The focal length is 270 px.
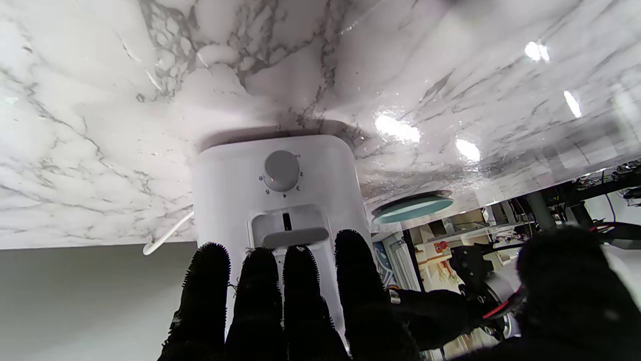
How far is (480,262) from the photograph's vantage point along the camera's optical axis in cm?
35.1

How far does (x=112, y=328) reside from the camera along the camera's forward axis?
548mm

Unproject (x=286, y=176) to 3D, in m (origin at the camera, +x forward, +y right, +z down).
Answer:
(0.189, -0.019, -0.005)

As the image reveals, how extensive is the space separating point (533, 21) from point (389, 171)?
236 mm

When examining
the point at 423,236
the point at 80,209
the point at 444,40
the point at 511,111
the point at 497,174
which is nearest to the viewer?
the point at 444,40

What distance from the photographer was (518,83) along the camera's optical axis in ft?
0.762

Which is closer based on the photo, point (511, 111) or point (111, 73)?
point (111, 73)

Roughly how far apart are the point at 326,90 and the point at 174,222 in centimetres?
33.6

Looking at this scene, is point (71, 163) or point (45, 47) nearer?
point (45, 47)

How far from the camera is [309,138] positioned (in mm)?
220

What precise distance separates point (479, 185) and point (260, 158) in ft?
1.808

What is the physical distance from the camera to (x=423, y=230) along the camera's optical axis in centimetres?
286.4

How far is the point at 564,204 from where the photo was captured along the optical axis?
0.861 meters

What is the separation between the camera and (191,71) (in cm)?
15.4

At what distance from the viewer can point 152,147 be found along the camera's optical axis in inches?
8.57

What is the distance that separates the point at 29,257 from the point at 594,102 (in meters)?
0.938

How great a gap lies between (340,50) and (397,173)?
0.892ft

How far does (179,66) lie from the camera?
14.9 centimetres

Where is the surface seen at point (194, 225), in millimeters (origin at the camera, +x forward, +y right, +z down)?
(456, -198, 70)

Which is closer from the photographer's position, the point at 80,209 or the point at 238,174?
the point at 238,174

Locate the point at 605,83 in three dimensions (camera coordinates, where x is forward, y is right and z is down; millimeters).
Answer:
(263, 287, -98)

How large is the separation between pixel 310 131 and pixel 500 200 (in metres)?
0.852

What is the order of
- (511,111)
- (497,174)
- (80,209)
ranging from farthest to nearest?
(497,174) > (80,209) > (511,111)
